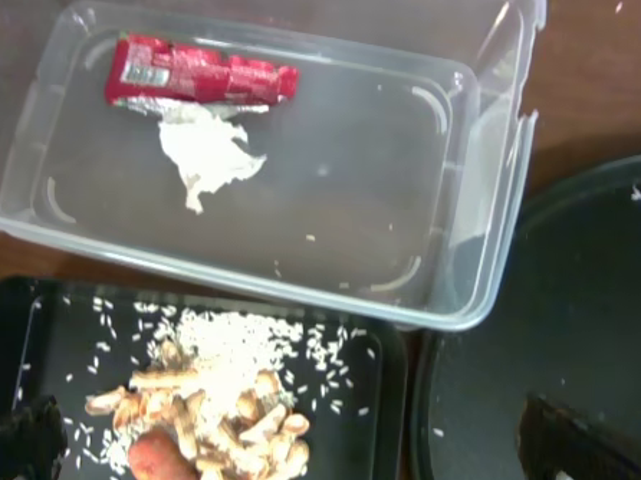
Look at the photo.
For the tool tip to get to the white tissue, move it fifty-six millimetres left, zero millimetres up and two hundred twenty-seven millimetres forward.
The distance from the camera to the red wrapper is three hundred thirty-nine millimetres.
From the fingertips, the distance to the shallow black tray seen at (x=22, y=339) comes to three hundred five millimetres.
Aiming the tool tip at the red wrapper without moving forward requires sixty-five millimetres left and thirty-eight millimetres up.
